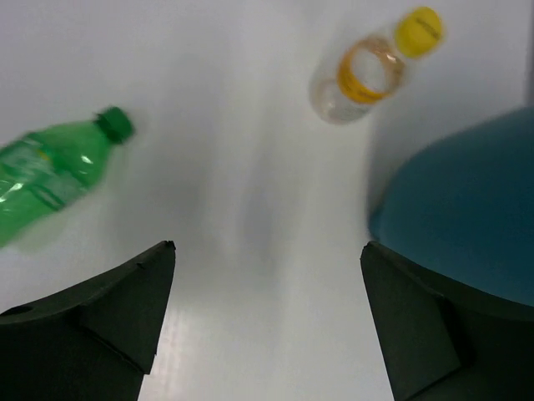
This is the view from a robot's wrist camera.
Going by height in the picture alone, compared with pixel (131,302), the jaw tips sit higher.
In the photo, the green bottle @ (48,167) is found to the left of the gripper.
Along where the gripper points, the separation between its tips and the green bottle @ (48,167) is 9.7 cm.
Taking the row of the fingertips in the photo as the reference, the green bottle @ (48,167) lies above it.
